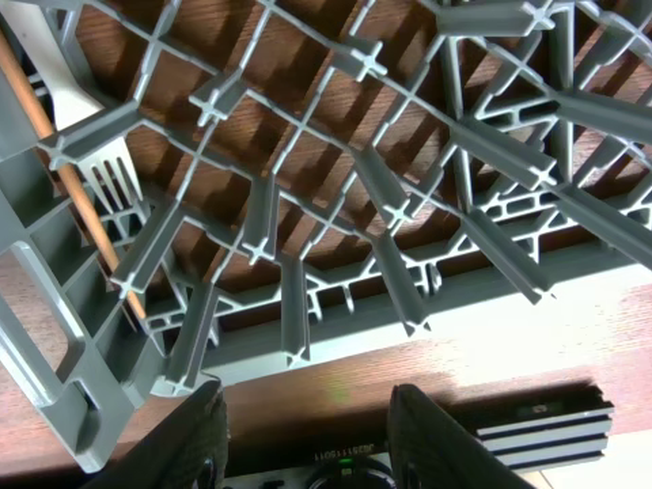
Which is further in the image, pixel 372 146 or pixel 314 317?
pixel 314 317

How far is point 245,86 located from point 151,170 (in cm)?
7.7

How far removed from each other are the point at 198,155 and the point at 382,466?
0.249 m

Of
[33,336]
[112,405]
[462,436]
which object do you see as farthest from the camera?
[33,336]

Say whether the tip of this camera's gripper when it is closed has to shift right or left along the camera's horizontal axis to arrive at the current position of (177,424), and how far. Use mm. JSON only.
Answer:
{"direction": "left", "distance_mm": 20}

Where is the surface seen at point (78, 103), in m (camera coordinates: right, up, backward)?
(-0.113, 0.064, -0.196)

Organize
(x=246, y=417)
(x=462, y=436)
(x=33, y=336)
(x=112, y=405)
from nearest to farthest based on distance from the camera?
(x=462, y=436) < (x=112, y=405) < (x=33, y=336) < (x=246, y=417)

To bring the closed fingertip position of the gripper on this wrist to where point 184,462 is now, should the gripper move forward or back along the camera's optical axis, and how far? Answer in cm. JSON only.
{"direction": "back", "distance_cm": 2.9}

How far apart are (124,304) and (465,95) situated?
0.226 metres

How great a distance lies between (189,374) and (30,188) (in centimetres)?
11.8

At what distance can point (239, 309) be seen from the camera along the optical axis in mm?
261

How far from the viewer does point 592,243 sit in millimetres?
280

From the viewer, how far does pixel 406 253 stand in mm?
269

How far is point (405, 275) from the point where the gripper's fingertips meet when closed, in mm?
126

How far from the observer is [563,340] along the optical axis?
1.062ft

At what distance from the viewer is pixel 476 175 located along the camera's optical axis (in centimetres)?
25.4

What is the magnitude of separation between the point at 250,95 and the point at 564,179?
0.174m

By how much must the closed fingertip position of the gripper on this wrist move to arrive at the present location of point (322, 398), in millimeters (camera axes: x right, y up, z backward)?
(1, -80, -234)

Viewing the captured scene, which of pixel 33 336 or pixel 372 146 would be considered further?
pixel 33 336

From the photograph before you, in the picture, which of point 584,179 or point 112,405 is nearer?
point 112,405

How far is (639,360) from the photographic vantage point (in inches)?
13.39

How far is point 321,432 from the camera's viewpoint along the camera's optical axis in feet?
1.131

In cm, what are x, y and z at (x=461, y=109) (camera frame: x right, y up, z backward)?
(6.8, 6.8, -22.3)

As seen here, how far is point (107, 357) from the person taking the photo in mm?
229

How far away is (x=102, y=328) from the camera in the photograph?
0.727ft

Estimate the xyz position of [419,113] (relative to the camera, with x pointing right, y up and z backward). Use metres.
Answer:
(0.050, 0.070, -0.238)

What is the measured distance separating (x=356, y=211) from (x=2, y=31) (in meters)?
0.191
